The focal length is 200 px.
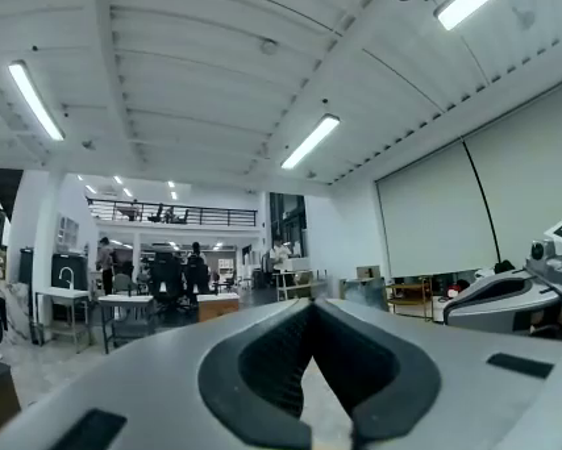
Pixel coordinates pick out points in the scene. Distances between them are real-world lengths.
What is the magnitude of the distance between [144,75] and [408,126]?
334.5cm

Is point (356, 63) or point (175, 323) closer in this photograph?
point (356, 63)

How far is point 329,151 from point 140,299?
3.669 m

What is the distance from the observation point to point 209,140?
260.5 centimetres

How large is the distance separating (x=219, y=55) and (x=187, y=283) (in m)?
3.594

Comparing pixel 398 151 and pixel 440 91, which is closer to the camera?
pixel 440 91

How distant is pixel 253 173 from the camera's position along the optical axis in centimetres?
366.2

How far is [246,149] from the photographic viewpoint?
2.911 metres

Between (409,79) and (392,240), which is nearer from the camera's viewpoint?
(409,79)

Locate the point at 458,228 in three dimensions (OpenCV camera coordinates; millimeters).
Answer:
(2514, 109, 2170)

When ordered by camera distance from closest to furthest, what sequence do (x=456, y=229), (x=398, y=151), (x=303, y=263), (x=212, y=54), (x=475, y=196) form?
(x=212, y=54) < (x=475, y=196) < (x=456, y=229) < (x=398, y=151) < (x=303, y=263)

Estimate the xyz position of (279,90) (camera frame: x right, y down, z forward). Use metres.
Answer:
(-0.048, -1.397, 1.789)

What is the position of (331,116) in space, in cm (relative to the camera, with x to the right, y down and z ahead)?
(48.5, -109.6, 176.5)

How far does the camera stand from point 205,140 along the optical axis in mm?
2604

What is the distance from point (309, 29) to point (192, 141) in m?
2.116

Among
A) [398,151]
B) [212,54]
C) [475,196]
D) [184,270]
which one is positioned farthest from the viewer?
[184,270]

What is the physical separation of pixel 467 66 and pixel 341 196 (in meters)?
3.255

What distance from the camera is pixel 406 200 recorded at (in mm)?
2951

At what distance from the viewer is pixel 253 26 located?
111.0 centimetres

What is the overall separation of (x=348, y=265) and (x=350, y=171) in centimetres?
195.9

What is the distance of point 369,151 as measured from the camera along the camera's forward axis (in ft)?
9.940

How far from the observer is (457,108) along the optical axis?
1746 mm

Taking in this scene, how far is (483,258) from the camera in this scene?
72.70 inches
